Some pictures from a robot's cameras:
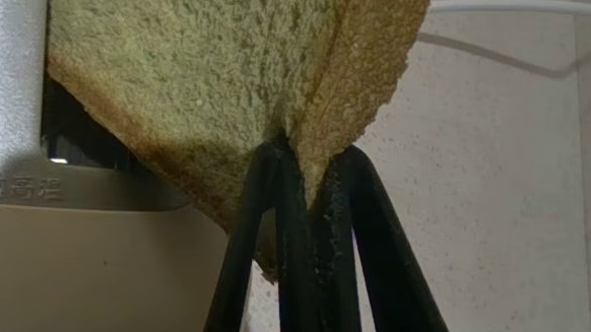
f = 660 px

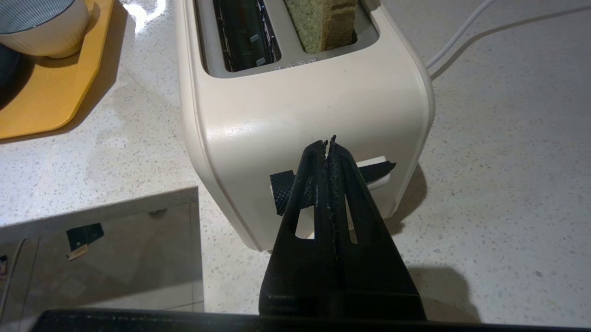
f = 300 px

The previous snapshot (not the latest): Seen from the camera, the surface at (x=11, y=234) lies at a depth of 5.1 inches.
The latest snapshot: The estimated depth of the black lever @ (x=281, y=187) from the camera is 6.0 inches.
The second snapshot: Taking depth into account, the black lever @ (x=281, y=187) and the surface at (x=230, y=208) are 1.3 inches apart.
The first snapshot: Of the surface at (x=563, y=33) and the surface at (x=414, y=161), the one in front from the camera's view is the surface at (x=414, y=161).
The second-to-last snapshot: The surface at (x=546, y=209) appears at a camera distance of 21.3 inches.
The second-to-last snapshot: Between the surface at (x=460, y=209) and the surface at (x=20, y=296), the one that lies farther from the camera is the surface at (x=460, y=209).
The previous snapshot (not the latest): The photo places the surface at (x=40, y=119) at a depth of 5.7 inches.
